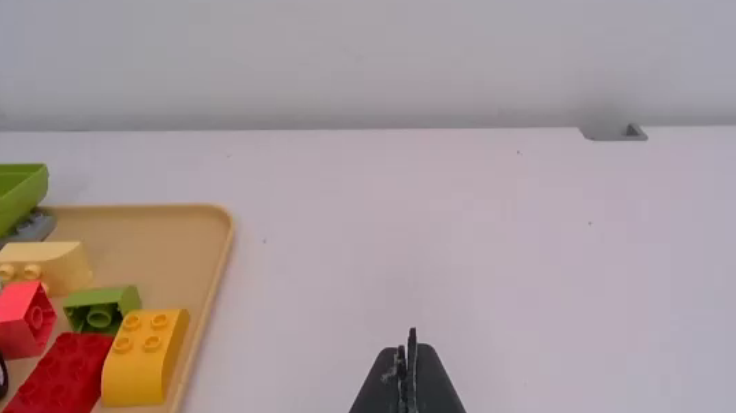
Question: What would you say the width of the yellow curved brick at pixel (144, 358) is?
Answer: 3.7 cm

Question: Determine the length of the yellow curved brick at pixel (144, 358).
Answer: 5.4 cm

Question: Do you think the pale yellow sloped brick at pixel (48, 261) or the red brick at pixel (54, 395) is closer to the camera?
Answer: the red brick

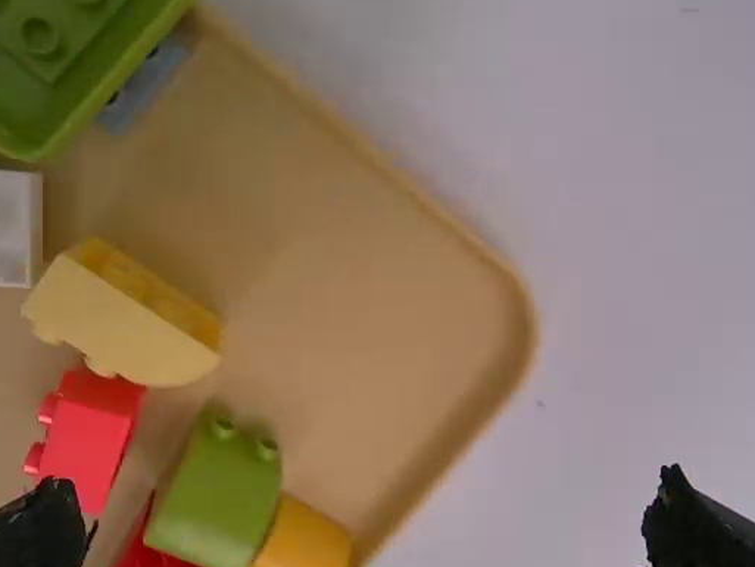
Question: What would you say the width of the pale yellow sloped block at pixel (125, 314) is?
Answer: 3.3 cm

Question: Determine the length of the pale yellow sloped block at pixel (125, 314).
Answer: 5.0 cm

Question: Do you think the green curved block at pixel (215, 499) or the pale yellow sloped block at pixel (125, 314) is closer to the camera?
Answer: the pale yellow sloped block

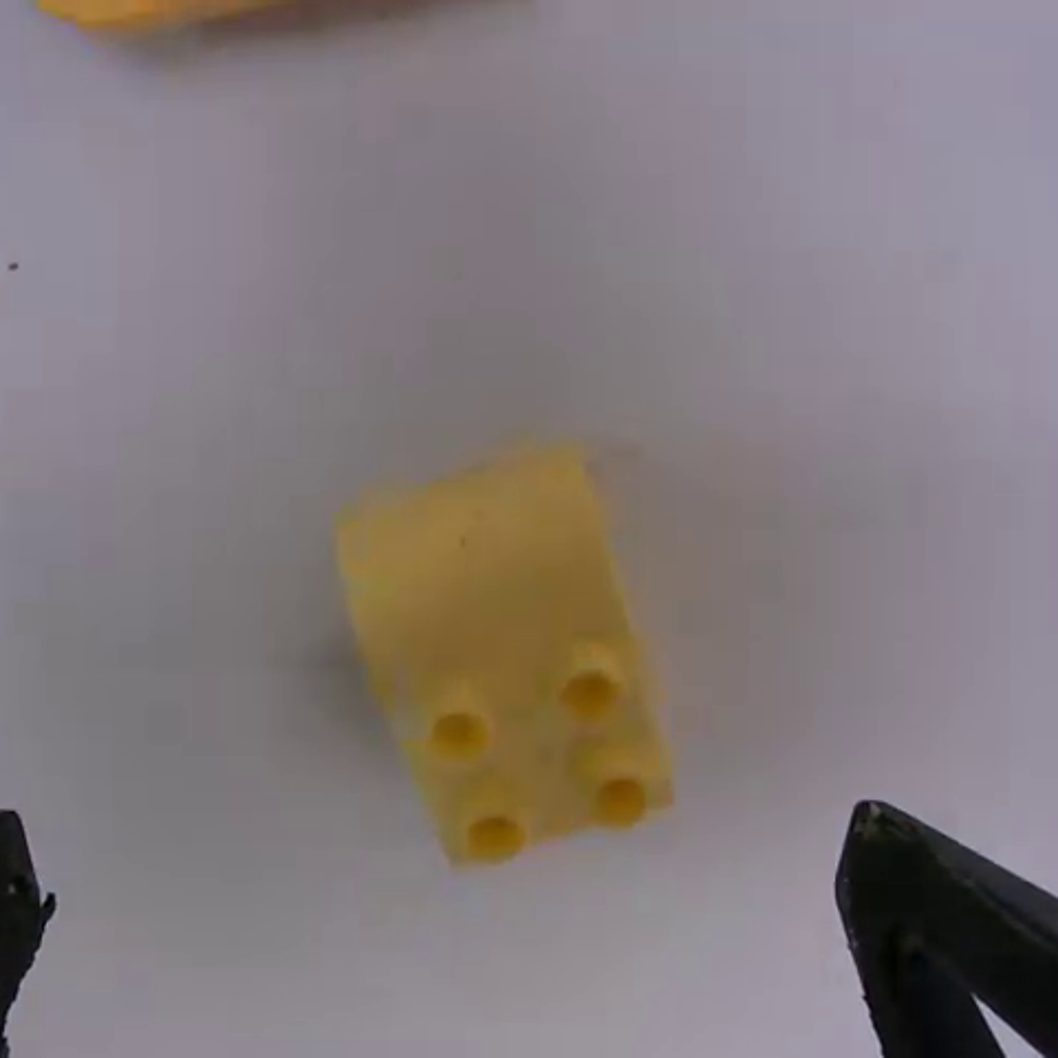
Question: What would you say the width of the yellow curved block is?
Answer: 3.2 cm

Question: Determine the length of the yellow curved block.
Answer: 4.8 cm

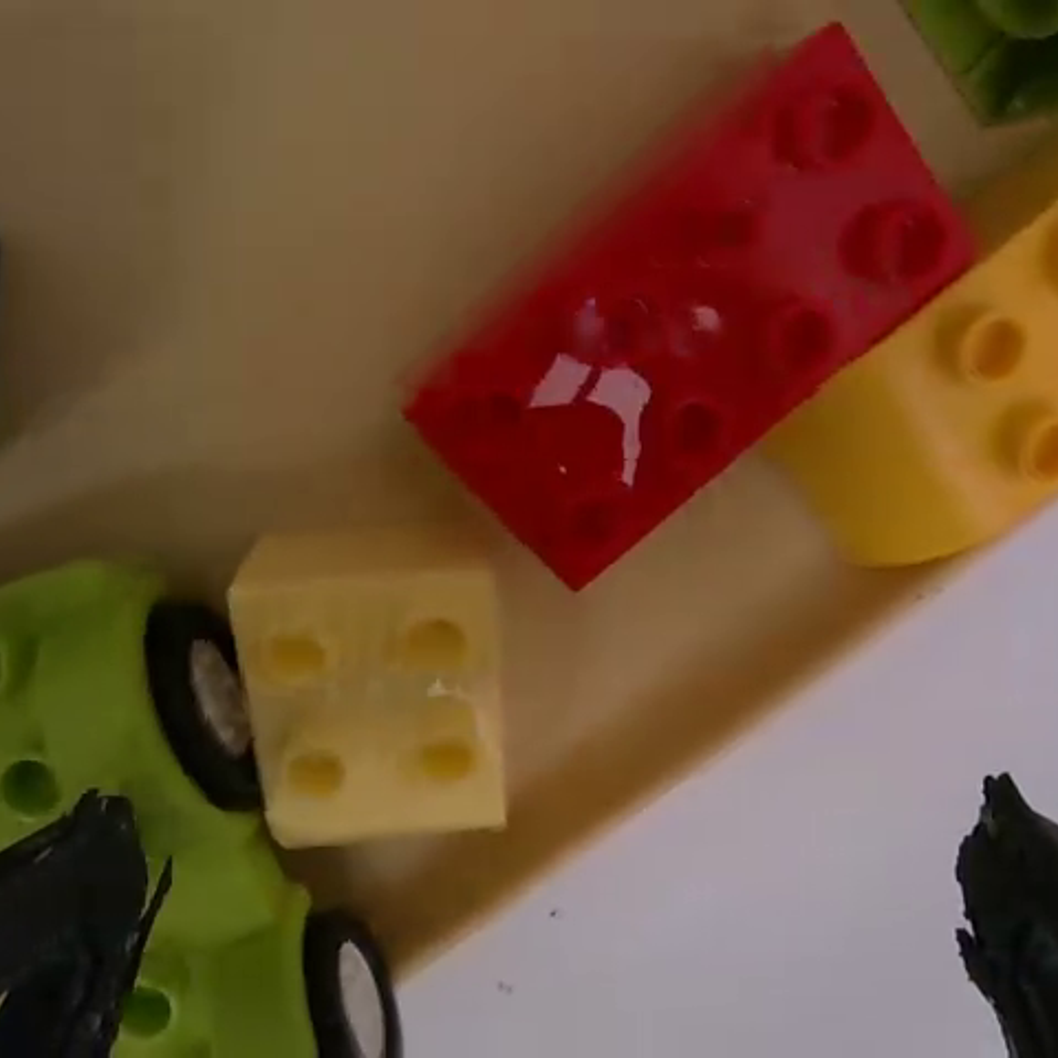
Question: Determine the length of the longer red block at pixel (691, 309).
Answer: 6.4 cm

